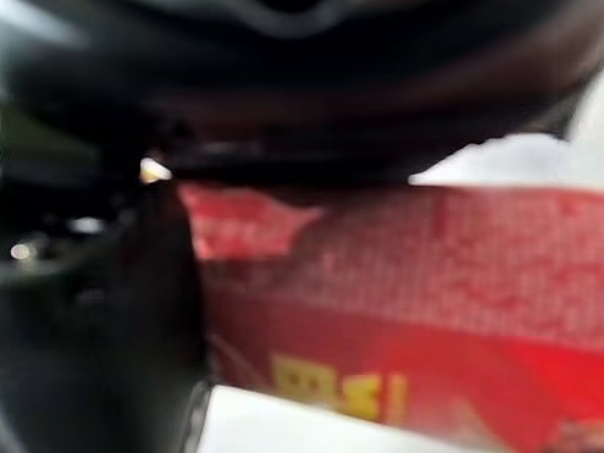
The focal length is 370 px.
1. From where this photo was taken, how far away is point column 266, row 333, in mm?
74 millimetres
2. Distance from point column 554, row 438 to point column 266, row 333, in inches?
2.3 inches
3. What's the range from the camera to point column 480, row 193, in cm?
8.3 centimetres
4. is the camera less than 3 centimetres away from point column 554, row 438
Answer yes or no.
no
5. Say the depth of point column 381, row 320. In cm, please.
6.8 centimetres
